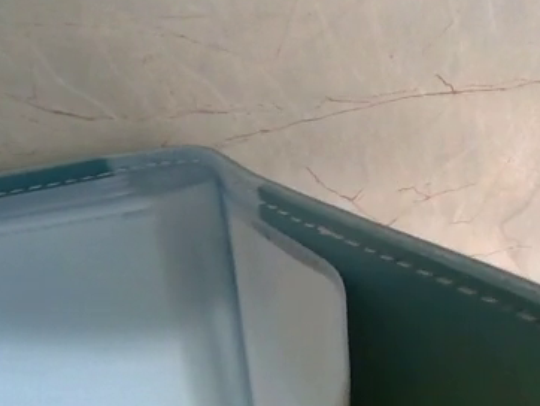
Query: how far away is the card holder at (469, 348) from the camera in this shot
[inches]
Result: 2.6 in
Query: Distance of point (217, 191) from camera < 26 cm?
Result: Yep
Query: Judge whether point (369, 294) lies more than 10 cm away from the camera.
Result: Nope
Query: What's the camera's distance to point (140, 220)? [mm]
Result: 120 mm
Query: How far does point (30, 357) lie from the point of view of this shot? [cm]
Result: 11.7 cm
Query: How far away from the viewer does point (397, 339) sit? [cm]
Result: 7.5 cm
